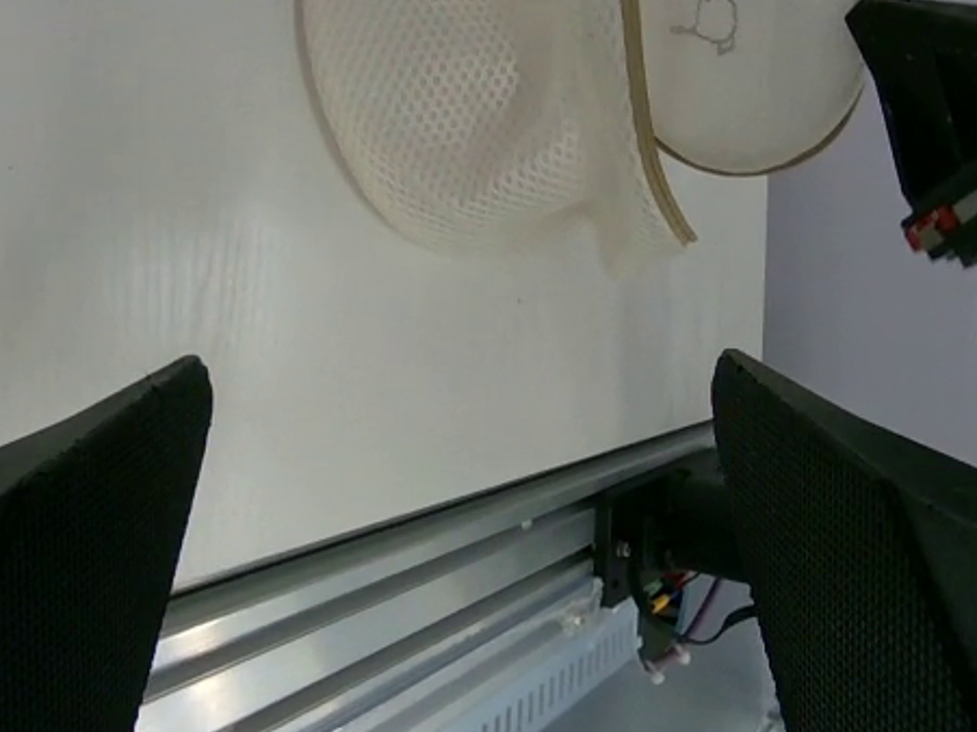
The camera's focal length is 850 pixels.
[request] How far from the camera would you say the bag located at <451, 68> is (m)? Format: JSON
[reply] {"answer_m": 0.332}
